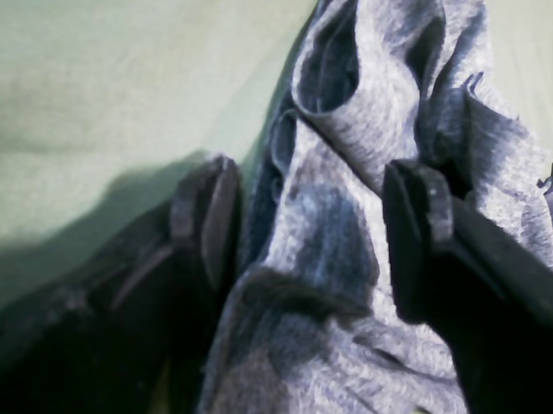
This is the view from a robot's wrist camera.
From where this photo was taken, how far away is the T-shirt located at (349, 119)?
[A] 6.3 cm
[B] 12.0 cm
[B] 12.0 cm
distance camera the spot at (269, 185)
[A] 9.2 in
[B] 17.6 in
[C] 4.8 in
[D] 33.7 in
[C] 4.8 in
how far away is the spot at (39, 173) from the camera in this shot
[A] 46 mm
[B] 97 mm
[B] 97 mm
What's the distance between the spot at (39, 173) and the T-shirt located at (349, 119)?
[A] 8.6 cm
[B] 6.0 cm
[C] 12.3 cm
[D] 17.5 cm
[A] 8.6 cm
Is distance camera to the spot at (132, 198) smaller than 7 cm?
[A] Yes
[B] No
[B] No
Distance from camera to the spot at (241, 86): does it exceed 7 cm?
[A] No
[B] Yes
[B] Yes
